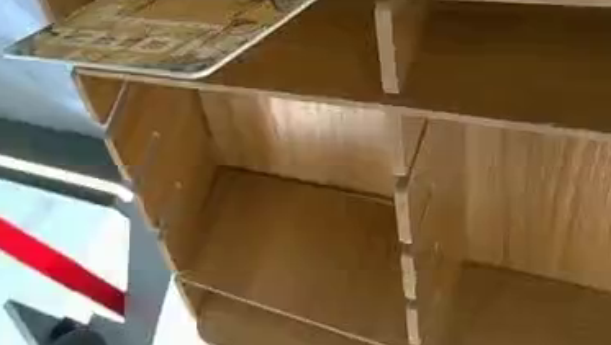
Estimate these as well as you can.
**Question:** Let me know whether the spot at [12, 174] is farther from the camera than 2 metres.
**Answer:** Yes

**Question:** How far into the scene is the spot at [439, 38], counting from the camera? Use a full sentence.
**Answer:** Along the camera's viewing axis, the spot at [439, 38] is 0.173 metres out.

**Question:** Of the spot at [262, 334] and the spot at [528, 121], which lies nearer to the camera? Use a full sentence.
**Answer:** Weighing the spot at [262, 334] against the spot at [528, 121] for camera distance, the nearer is the spot at [528, 121].

